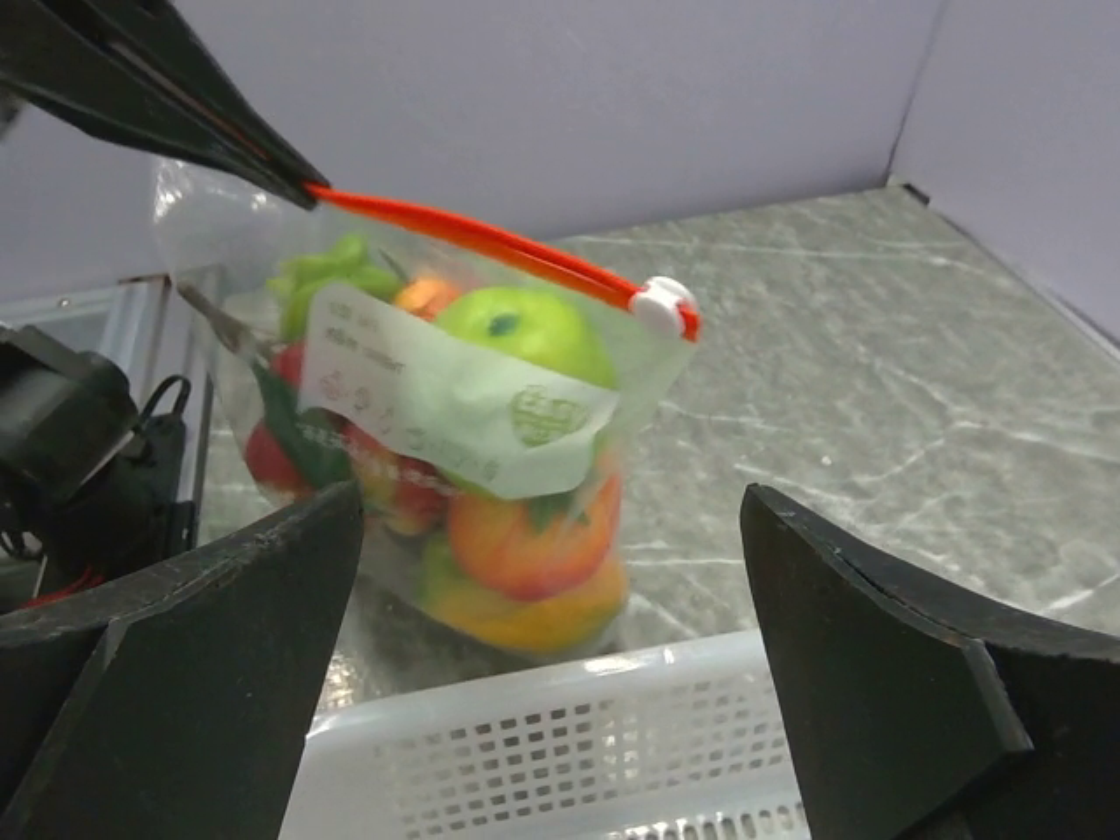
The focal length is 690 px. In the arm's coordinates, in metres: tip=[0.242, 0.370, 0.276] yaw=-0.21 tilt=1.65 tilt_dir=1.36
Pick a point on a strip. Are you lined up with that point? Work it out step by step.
Strip: pixel (473, 233)
Where the gripper would land if lowered vertically: (567, 817)
Offset right in the picture ~ -0.027 m
Offset up in the picture ~ 0.098 m
Picture right, in the arm's axes = (cos(yaw), sin(yaw)) = (cos(-0.21), sin(-0.21)) = (0.978, -0.208)
Picture up, in the arm's axes = (-sin(yaw), cos(yaw)) = (0.208, 0.978)
Move = offset right * picture right + offset up * picture up = -0.027 * (0.978, -0.208) + 0.098 * (0.208, 0.978) = (-0.006, 0.101) m
Goal = tip + move = (0.242, 0.370) + (-0.006, 0.101) = (0.236, 0.471) m
Length of the move = sqrt((-0.006)**2 + 0.101**2) = 0.101 m
Lined up (within 0.02 m)? 0.101 >= 0.02, so no
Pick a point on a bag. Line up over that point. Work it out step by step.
Bag: pixel (457, 420)
Where the gripper would land if lowered vertically: (567, 817)
Offset right in the picture ~ -0.036 m
Offset up in the picture ~ 0.071 m
Picture right, in the arm's axes = (cos(yaw), sin(yaw)) = (cos(-0.21), sin(-0.21)) = (0.978, -0.208)
Picture up, in the arm's axes = (-sin(yaw), cos(yaw)) = (0.208, 0.978)
Move = offset right * picture right + offset up * picture up = -0.036 * (0.978, -0.208) + 0.071 * (0.208, 0.978) = (-0.020, 0.077) m
Goal = tip + move = (0.242, 0.370) + (-0.020, 0.077) = (0.222, 0.447) m
Length of the move = sqrt((-0.020)**2 + 0.077**2) = 0.080 m
Lined up before moving (within 0.02 m)? 0.080 >= 0.02, so no
